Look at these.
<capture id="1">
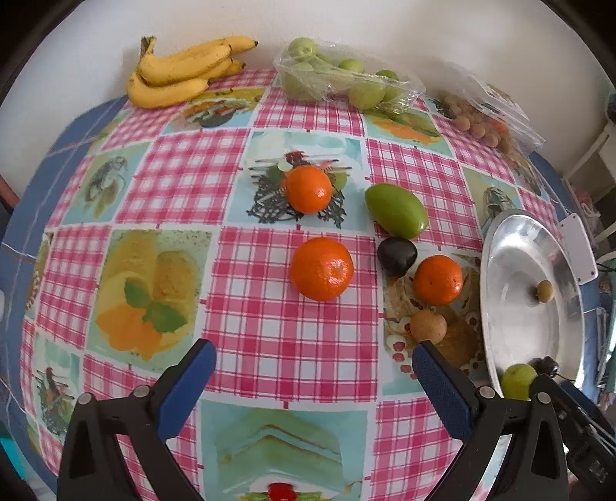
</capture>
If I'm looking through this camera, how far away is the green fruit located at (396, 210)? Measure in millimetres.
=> 164 millimeters.
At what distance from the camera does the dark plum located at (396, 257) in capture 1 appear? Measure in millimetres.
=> 160 millimeters.
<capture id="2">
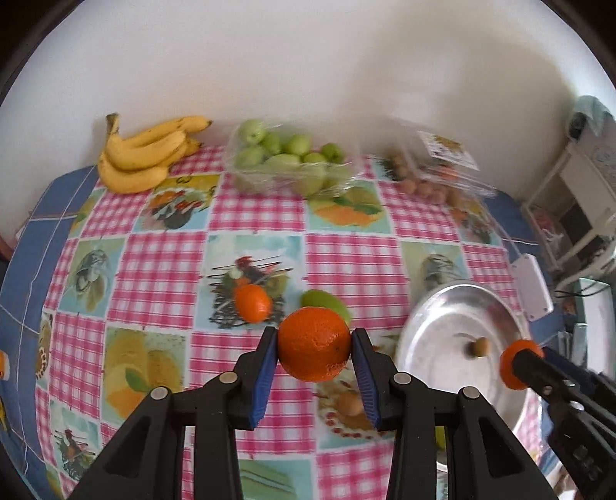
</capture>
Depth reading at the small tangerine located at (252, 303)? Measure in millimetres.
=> 214 millimeters.
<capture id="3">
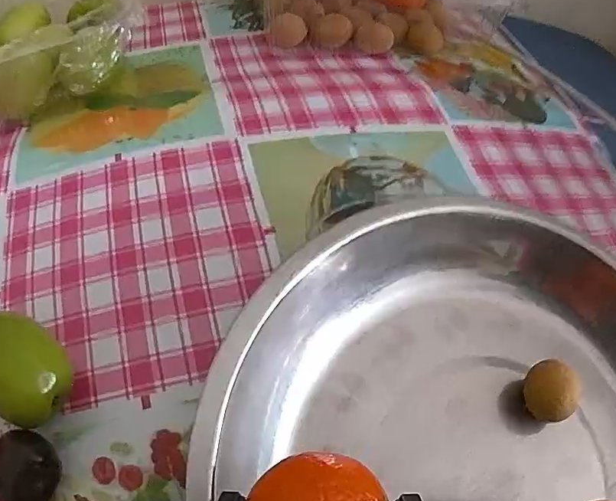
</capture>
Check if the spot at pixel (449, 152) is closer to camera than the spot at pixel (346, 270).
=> No.
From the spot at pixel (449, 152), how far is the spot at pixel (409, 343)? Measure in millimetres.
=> 128 millimeters.
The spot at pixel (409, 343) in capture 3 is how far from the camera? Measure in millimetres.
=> 188 millimeters.
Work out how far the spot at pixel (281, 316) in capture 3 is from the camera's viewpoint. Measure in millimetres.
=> 158 millimeters.
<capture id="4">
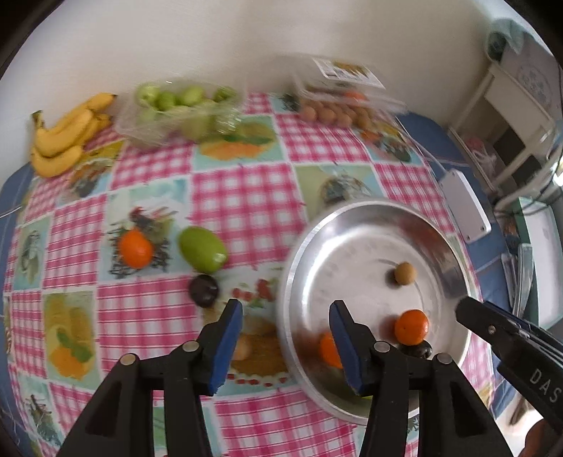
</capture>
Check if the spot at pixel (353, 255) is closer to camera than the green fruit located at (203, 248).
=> No.
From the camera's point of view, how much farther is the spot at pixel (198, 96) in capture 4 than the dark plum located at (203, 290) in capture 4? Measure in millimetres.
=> 113 millimeters.
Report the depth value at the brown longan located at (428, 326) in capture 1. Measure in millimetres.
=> 143 millimeters.
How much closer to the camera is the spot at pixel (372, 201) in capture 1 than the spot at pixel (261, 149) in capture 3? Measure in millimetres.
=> 67 millimeters.
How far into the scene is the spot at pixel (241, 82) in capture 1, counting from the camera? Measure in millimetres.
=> 272 millimeters.
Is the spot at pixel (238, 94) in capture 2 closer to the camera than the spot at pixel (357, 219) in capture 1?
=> No.
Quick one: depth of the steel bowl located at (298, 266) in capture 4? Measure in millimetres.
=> 189 millimeters.
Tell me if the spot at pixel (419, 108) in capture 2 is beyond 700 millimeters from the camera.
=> No.
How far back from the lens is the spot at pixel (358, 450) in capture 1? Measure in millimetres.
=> 129 millimeters.
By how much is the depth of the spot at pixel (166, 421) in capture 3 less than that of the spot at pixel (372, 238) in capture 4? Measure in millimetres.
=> 80 millimeters.
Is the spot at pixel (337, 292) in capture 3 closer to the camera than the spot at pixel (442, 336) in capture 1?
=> No.
